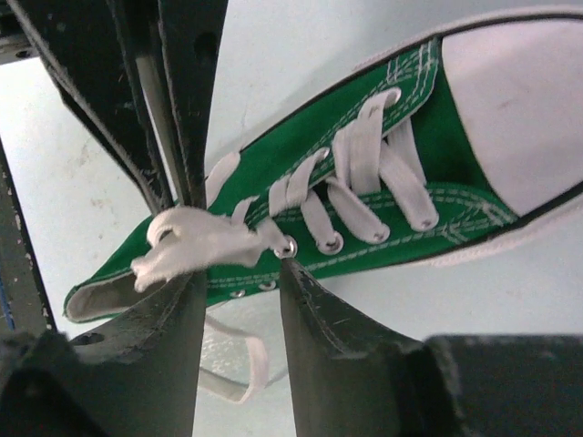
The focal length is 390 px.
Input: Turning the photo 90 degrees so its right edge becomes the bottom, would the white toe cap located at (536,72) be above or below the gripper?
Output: below
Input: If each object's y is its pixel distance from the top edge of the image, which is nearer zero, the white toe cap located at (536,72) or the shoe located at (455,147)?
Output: the white toe cap
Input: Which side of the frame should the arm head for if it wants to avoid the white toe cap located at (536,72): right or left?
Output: left
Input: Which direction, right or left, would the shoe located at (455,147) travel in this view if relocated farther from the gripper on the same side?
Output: right
